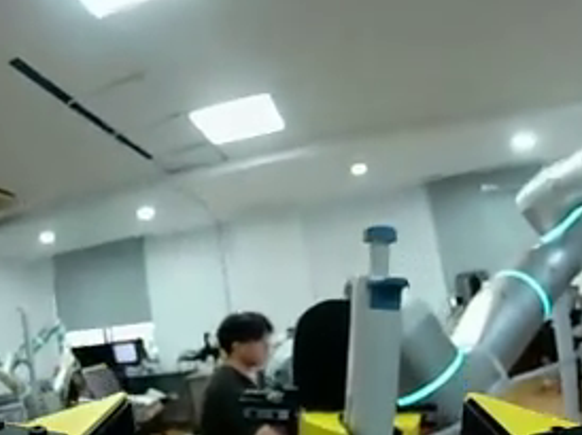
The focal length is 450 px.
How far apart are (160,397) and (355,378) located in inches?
101.31

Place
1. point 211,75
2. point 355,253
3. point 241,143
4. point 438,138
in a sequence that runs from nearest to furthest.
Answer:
1. point 211,75
2. point 241,143
3. point 438,138
4. point 355,253

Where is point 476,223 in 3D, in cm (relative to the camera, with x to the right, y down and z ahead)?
(229.5, 6.6, 525.8)

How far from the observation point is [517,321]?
1.638 feet

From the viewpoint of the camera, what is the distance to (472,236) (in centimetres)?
523.3

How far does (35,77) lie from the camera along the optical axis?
2.17 metres

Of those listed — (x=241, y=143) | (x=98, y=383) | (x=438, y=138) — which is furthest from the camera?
(x=438, y=138)

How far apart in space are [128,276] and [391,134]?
3841mm

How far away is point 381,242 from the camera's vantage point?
8.94 inches

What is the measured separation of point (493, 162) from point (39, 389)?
5.25 meters

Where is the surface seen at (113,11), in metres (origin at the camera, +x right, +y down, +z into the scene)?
(-0.815, -0.958, 1.818)

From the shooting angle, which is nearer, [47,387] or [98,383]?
[98,383]

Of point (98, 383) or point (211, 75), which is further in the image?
point (211, 75)

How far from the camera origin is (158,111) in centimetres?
295.3

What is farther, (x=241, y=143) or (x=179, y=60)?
(x=241, y=143)

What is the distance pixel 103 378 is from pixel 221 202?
2775mm

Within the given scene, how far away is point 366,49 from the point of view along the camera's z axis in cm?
266.4

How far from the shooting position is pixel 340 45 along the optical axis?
2586 mm

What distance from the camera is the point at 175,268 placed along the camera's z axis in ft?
18.41

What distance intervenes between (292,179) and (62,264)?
3.66 m

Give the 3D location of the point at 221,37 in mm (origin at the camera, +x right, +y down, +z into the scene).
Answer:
(-376, -990, 2315)

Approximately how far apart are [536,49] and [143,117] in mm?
2875

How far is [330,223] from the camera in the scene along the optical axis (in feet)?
17.91
